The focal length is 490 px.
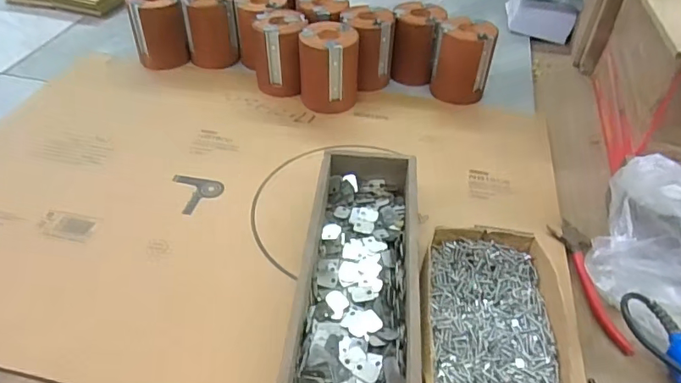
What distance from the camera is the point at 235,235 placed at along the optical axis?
513 mm

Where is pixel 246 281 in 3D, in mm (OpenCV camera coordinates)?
(-93, 89, 479)

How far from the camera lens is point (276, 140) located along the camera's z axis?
0.639 m

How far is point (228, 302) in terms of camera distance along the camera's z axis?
1.527ft

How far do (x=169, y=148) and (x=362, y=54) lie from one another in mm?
286

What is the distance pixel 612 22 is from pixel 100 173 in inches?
28.93

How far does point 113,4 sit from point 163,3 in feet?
0.752

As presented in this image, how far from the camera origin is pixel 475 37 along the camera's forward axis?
0.642m

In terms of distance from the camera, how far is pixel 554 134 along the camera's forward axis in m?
0.674

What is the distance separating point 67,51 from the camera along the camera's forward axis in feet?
2.582

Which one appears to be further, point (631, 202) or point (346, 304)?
point (631, 202)

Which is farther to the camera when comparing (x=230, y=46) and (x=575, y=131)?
(x=230, y=46)

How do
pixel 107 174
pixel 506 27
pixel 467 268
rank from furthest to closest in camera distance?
pixel 506 27 > pixel 107 174 > pixel 467 268

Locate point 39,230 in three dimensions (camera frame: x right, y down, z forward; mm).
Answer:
(-311, 41, 503)

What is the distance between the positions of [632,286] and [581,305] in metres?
0.052

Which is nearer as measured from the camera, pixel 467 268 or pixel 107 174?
pixel 467 268

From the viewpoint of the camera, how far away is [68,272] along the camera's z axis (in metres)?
0.475

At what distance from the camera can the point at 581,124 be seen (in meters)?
0.687

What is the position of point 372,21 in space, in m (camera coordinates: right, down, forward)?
(0.044, -0.234, 0.670)

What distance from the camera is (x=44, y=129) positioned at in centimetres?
63.6

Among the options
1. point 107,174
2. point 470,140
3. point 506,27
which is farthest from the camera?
point 506,27

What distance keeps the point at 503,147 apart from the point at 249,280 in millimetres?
363

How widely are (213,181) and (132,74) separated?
0.292 metres
